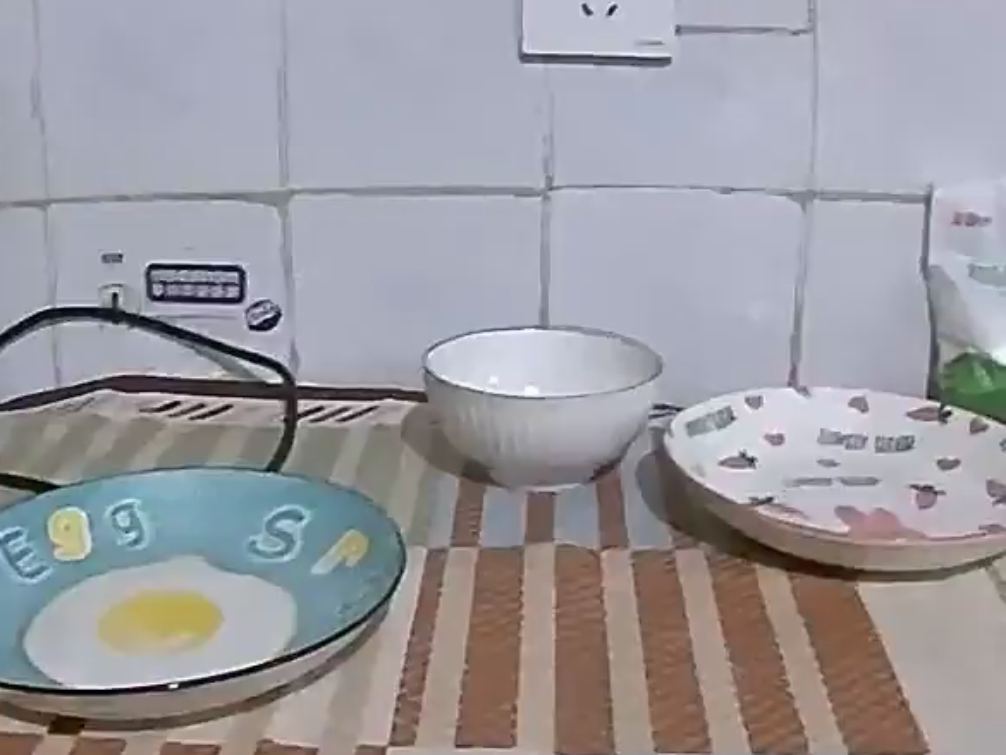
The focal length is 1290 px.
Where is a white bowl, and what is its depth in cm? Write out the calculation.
Position in the image: (537, 408)
Opposite edges: (429, 407), (652, 407)
Span in the image = 652 - 429 = 223 px
Real span ≈ 10.8 cm
Depth = focal length · real span / span in the image = 1290 · 10.8 / 223 = 62.5 cm
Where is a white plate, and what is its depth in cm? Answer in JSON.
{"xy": [843, 478], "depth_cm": 63.4}
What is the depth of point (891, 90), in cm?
68.2
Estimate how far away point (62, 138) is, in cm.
72.9
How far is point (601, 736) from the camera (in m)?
0.440
